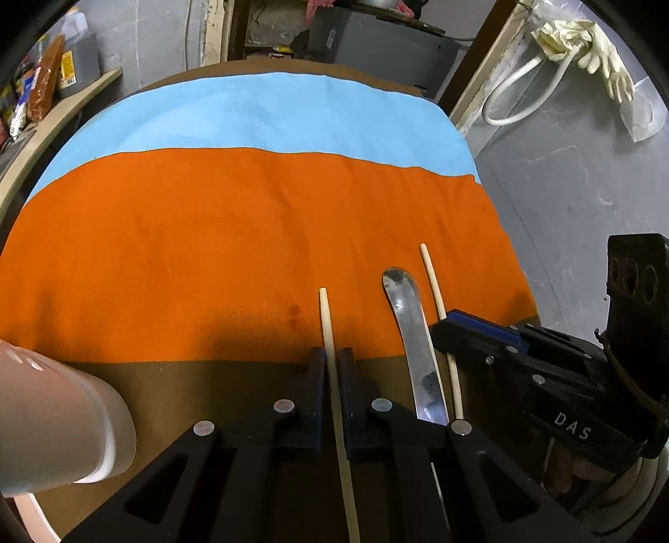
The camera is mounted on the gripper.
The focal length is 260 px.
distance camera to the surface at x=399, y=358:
0.13 meters
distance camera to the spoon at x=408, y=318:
0.14 meters
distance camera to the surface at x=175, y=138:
0.15 meters
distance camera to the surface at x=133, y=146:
0.13 meters
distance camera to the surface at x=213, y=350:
0.11 meters
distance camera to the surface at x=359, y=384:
0.09 meters
